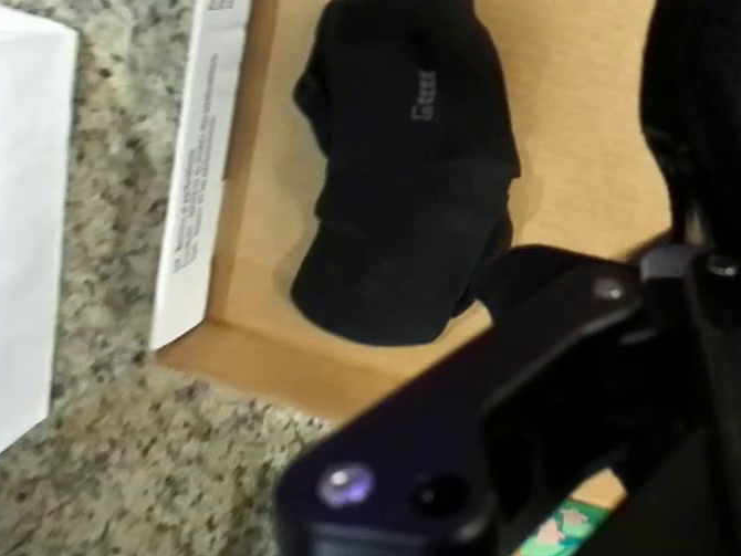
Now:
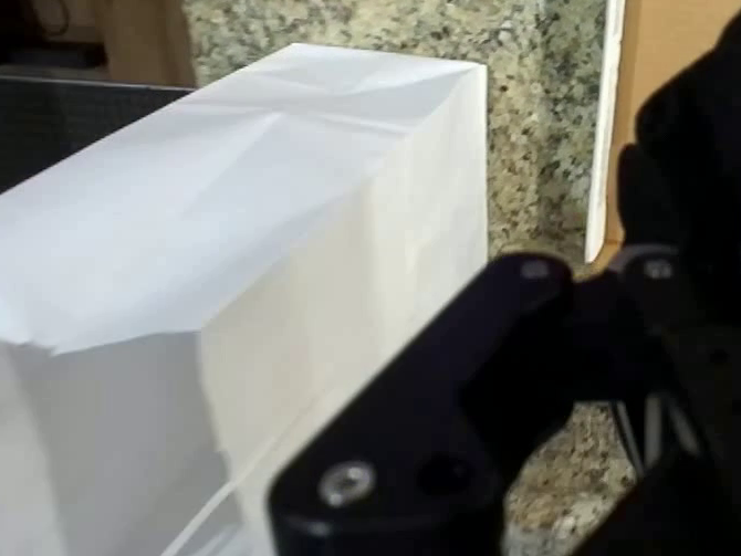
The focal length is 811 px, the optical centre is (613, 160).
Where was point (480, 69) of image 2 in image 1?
[70, 36]
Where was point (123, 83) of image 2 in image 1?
out of view
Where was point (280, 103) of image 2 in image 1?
out of view
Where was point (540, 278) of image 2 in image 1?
on the gripper
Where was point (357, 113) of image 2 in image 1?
out of view
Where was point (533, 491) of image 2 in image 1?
on the gripper
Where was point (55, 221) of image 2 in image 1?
out of view
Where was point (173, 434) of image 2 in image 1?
out of view
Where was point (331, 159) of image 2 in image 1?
out of view
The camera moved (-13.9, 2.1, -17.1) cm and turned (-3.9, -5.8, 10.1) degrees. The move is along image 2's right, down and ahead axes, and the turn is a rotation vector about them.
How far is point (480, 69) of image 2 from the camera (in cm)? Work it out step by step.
Match in image 1: (70, 36)
Lens distortion: small
Without the rotation = (70, 36) rotated by (3.9, 5.8, -10.1) degrees = (161, 74)
Shift in x = 161 - 480 = -319 px
Pixels from centre = 161 - 613 = -452 px
Depth = (focal length * move right - pixels from centre * move ahead) / shift = (811 * (-13.9) - (-452) * (-17.1)) / (-319) = (-11272.9 - 7729.2) / (-319) = -19002.1 / (-319) = 59.6 cm
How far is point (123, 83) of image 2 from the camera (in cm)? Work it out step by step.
Match in image 1: out of view, so can't triangulate
Estimated depth: about 161.6 cm
